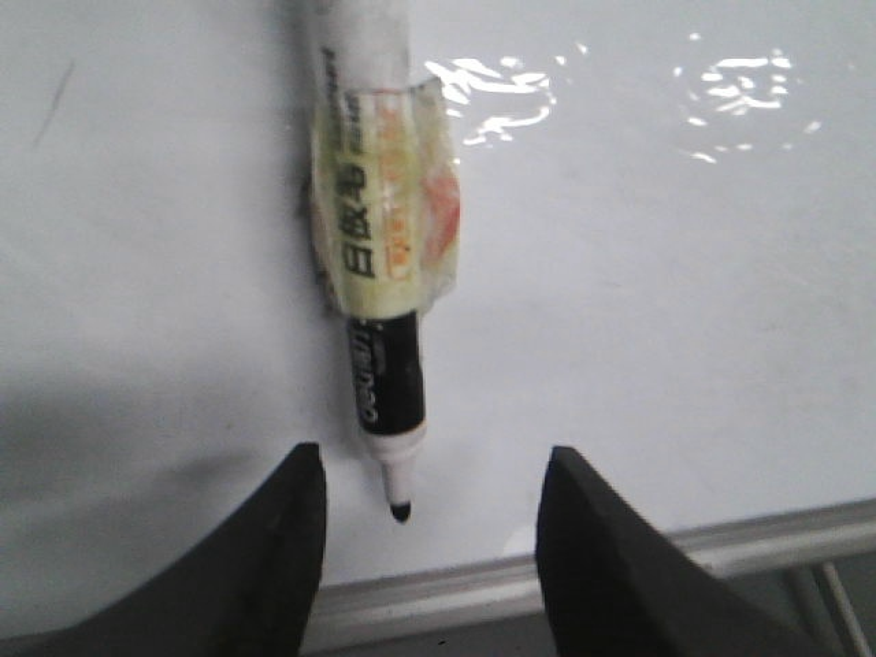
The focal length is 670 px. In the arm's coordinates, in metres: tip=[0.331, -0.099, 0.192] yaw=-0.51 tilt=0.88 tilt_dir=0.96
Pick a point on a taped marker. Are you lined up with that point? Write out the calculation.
Taped marker: pixel (377, 260)
Where the gripper would land, going straight down: (393, 560)
Offset right in the picture ≈ -0.014 m
Offset up in the picture ≈ 0.037 m
Picture right, in the arm's axes = (cos(yaw), sin(yaw)) = (cos(-0.51), sin(-0.51)) = (0.873, -0.488)
Picture up, in the arm's axes = (-sin(yaw), cos(yaw)) = (0.488, 0.873)
Move = offset right × picture right + offset up × picture up = -0.014 × (0.873, -0.488) + 0.037 × (0.488, 0.873) = (0.006, 0.039) m
Goal = tip + move = (0.331, -0.099) + (0.006, 0.039) = (0.337, -0.060) m
Length of the move = √(0.006² + 0.039²) = 0.039 m
Lined up (within 0.02 m)? 0.039 ≥ 0.02, so no
